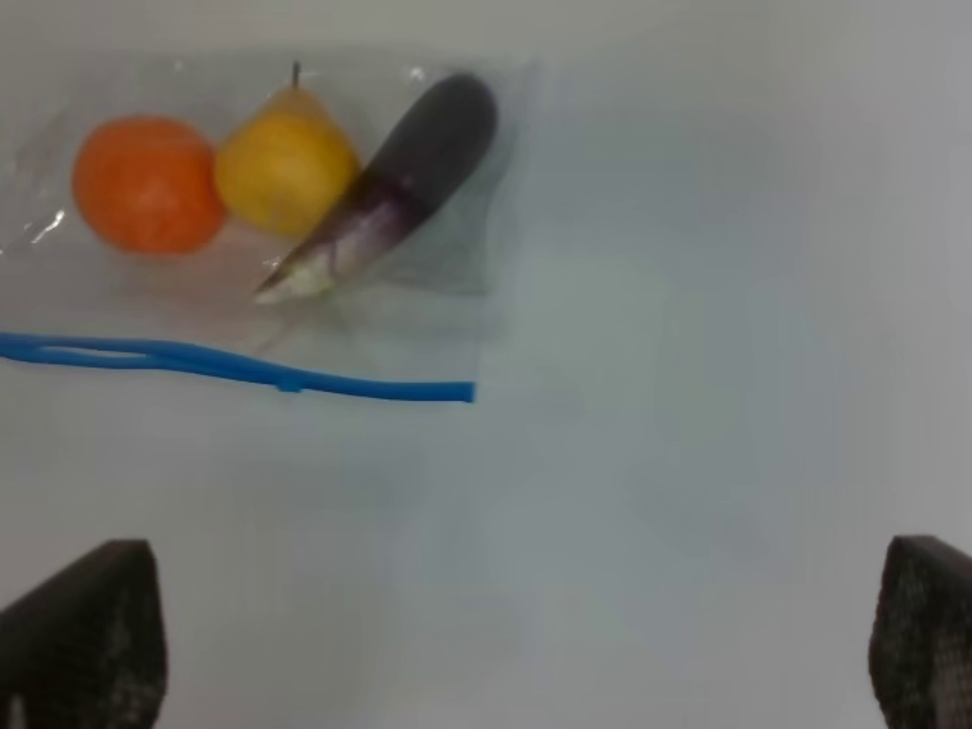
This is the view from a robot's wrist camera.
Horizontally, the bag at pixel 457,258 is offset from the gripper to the left.
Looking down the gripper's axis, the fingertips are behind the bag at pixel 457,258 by 385 millimeters.
